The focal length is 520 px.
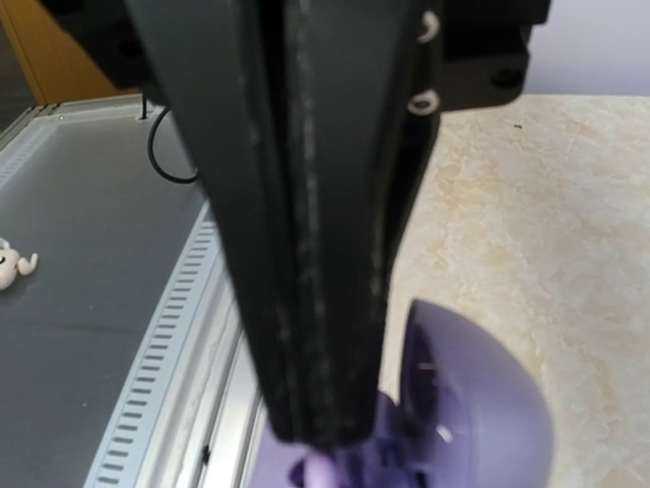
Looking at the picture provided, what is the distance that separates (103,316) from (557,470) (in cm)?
39.2

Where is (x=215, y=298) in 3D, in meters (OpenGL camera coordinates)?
(-0.092, -0.048, -0.453)

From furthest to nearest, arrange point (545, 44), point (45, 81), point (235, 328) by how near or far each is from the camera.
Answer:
point (45, 81) → point (545, 44) → point (235, 328)

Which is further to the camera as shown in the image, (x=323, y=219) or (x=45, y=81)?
(x=45, y=81)

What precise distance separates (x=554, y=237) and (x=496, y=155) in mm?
145

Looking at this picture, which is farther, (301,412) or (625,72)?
(625,72)

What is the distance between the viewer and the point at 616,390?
0.333 metres

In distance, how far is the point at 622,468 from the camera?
0.291 metres

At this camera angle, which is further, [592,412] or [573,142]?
[573,142]

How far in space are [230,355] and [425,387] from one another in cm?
33.6

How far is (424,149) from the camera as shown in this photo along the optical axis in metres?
0.104

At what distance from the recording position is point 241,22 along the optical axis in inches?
2.54

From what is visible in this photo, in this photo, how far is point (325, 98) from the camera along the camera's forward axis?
63 millimetres

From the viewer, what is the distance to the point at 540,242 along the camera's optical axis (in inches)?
17.85

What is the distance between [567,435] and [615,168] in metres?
0.335

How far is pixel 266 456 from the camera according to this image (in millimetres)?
84

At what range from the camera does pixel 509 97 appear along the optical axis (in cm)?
11.7

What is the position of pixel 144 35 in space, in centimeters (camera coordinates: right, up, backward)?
(-2.4, 2.9, -6.6)

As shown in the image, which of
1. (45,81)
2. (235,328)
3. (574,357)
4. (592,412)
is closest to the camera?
(592,412)

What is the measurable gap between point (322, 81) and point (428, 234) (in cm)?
43.0

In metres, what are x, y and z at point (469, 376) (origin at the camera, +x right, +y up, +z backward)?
(0.024, -0.021, -0.078)

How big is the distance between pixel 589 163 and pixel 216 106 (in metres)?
0.567

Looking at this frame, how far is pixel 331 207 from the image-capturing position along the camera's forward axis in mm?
64
